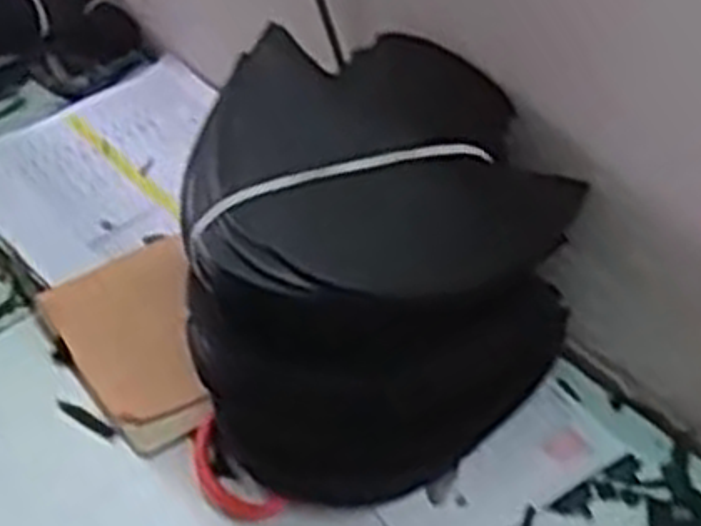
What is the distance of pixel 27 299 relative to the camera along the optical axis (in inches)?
32.10

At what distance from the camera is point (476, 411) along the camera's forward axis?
71.1 centimetres

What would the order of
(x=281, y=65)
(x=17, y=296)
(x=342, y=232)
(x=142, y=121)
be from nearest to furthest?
(x=342, y=232) → (x=281, y=65) → (x=17, y=296) → (x=142, y=121)

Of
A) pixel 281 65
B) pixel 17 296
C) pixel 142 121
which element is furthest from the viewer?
pixel 142 121

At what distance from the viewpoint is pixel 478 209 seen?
2.113 feet

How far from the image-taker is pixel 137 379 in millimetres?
751

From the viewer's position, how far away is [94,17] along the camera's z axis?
101.2 cm

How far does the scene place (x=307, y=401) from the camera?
25.09 inches

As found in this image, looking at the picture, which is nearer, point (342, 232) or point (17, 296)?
point (342, 232)

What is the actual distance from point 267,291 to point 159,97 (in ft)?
1.355

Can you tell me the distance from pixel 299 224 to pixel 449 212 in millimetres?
81

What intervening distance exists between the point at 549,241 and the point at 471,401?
4.36 inches

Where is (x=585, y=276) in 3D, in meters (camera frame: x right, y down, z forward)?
(0.147, 0.008, 0.761)

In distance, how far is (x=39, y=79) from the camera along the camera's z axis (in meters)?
0.987

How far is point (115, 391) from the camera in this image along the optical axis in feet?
2.462

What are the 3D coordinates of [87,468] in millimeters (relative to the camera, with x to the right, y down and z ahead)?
(-155, 121, 722)

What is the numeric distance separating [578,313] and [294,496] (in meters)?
0.212

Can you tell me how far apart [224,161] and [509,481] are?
0.253m

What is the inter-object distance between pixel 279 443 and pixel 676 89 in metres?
0.377

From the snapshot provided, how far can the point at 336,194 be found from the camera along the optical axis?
0.626m

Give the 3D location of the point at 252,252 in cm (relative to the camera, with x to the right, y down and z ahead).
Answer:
(-4.8, -0.5, 60.4)

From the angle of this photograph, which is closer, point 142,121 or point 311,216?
point 311,216

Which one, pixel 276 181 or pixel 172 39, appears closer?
pixel 276 181
